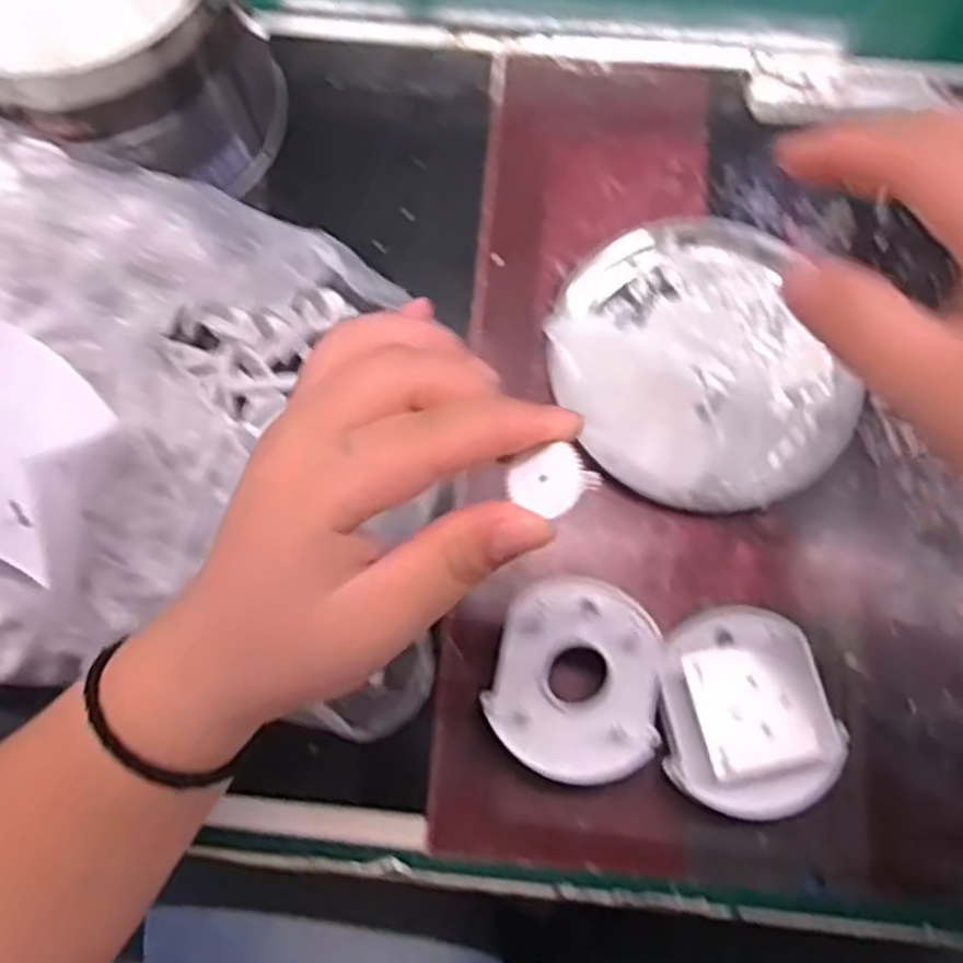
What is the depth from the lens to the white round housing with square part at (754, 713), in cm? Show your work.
Edges: (751, 606), (751, 821)
Actual size across the line of sight ≈ 8.0 cm
Size in the image = 821 - 606 = 215 px
Focal length ≈ 870 px
Depth = focal length · actual size / size in the image = 870 · 8.0 / 215 = 32.4 cm
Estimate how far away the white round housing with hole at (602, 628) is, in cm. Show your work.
Edges: (570, 577), (570, 785)
Actual size across the line of sight ≈ 8.0 cm
Size in the image = 785 - 577 = 208 px
Depth = focal length · actual size / size in the image = 870 · 8.0 / 208 = 33.5 cm
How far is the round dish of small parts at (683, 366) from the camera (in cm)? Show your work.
Edges: (550, 384), (863, 386)
Actual size across the line of sight ≈ 13.5 cm
Size in the image = √((863 - 550)² + (386 - 384)²) = 313 px
Depth = focal length · actual size / size in the image = 870 · 13.5 / 313 = 37.5 cm
